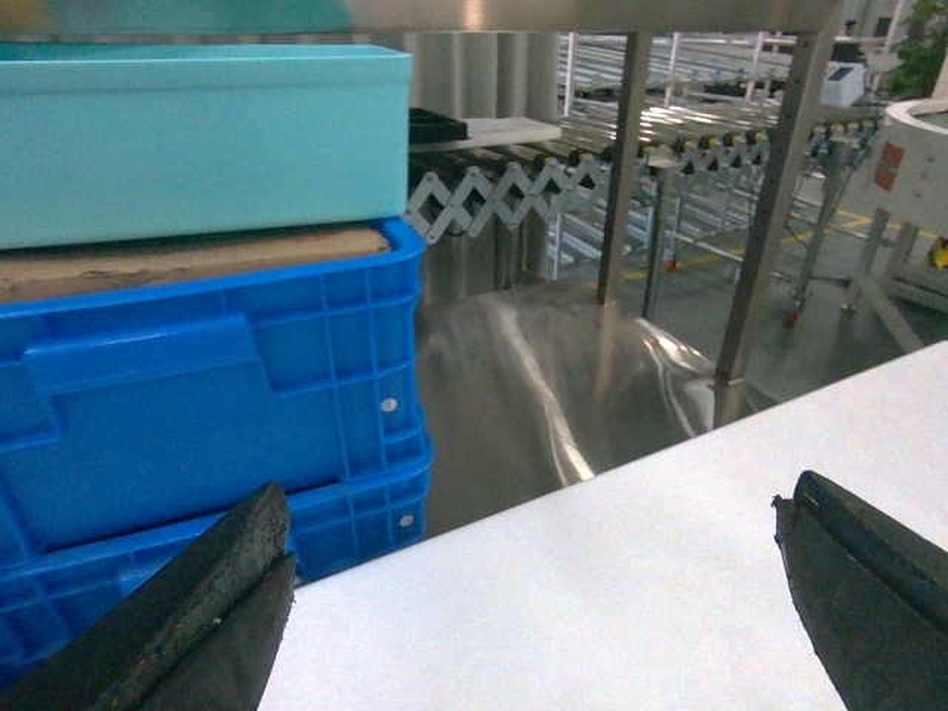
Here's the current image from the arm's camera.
Along where the gripper points, the separation between its tips and the royal-blue crate at pixel (x=156, y=400) is 0.205 m.
The left/right displacement of the royal-blue crate at pixel (x=156, y=400) relative to the tool tip is 0.193 m to the left.
